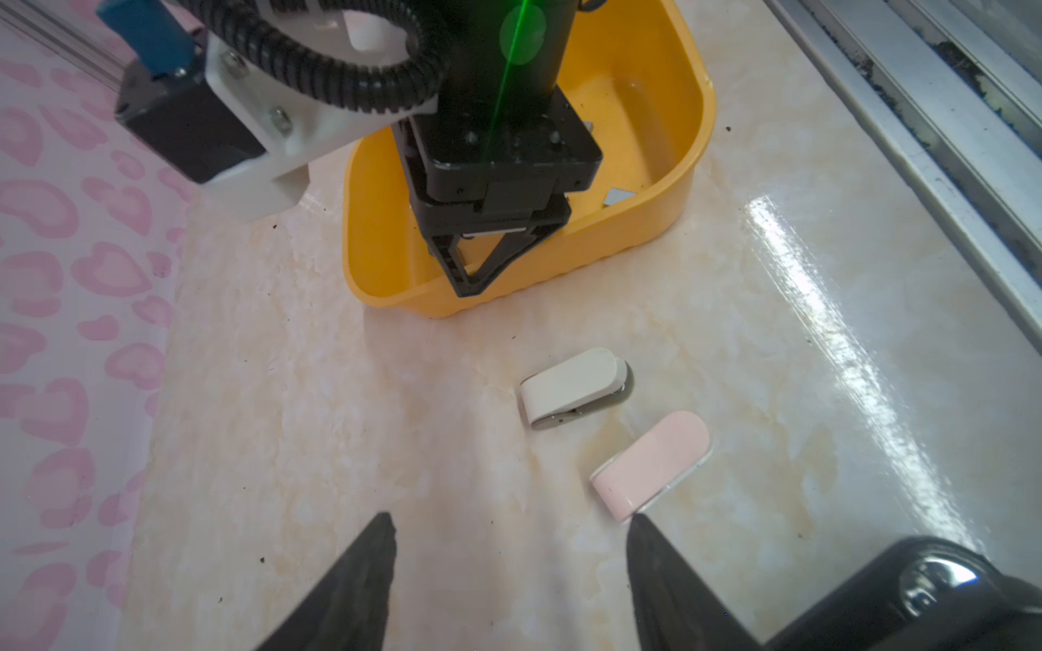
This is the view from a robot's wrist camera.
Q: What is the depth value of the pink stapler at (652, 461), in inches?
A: About 6.7 in.
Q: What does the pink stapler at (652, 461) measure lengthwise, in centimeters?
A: About 6.1 cm.
